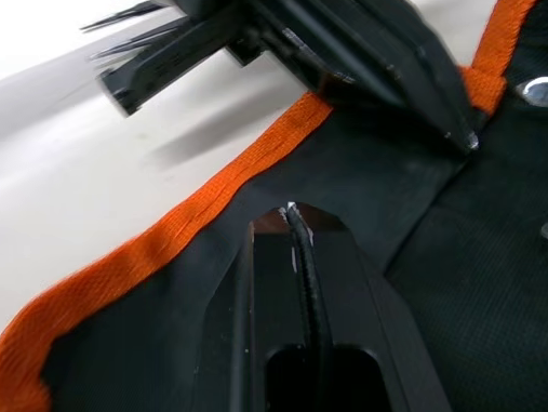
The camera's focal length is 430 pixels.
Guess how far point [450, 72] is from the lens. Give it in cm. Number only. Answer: 11.4
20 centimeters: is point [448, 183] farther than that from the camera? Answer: no
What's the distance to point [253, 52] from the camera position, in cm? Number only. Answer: 15.4
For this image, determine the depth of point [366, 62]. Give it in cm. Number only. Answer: 11.3
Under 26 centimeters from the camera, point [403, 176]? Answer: yes
